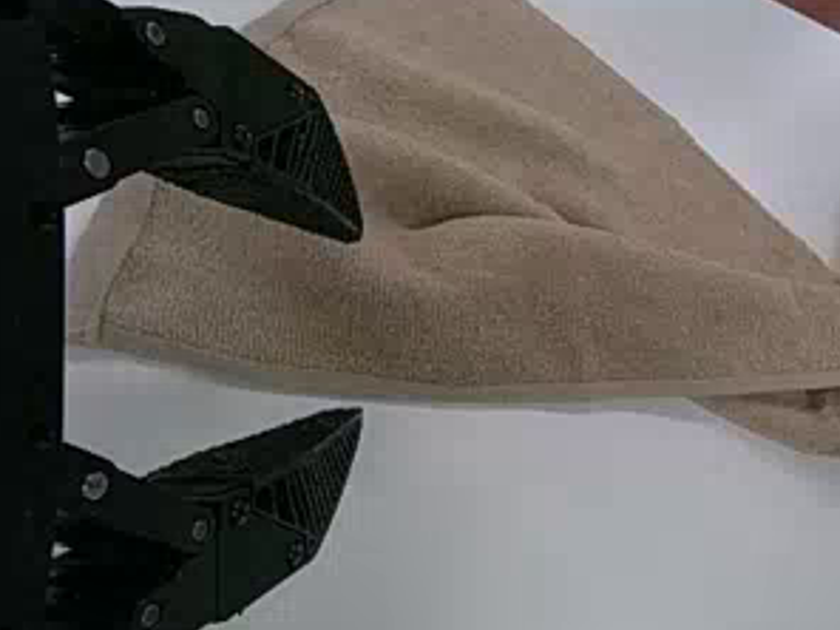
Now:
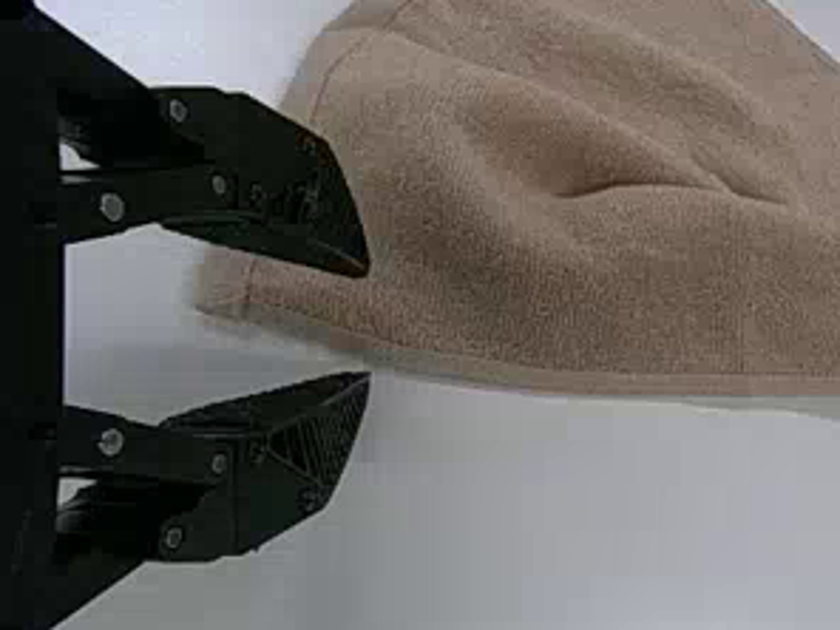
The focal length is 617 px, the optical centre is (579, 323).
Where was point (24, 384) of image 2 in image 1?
on the gripper
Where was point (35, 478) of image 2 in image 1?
on the gripper
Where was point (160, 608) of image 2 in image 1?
out of view
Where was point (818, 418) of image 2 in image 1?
[652, 417]
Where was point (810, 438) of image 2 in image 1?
[645, 434]
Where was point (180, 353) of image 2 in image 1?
hidden
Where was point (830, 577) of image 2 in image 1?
[666, 554]
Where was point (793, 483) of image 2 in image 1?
[630, 474]
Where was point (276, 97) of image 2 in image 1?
hidden
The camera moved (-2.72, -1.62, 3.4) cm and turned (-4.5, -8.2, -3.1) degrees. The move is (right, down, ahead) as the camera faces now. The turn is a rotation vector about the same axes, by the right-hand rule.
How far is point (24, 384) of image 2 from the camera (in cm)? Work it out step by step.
Match in image 1: it moves with the camera, so can't triangulate
Depth by eye ~ 9.6 cm
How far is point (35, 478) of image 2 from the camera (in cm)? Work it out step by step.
Match in image 1: it moves with the camera, so can't triangulate
Depth by eye ~ 9.7 cm
